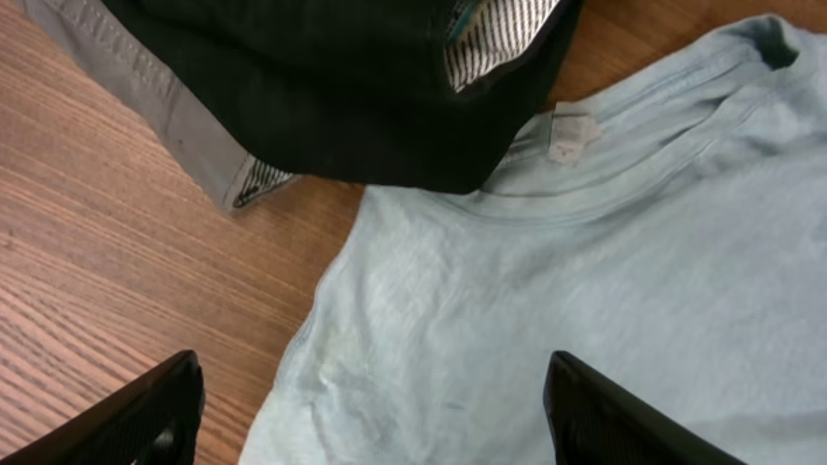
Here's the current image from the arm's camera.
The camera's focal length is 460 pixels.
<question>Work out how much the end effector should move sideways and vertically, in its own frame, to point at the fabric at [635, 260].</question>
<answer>Move the gripper 5.4 inches to the right and 2.2 inches down.</answer>
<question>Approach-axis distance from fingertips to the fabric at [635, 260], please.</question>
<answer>5.4 inches or so.</answer>
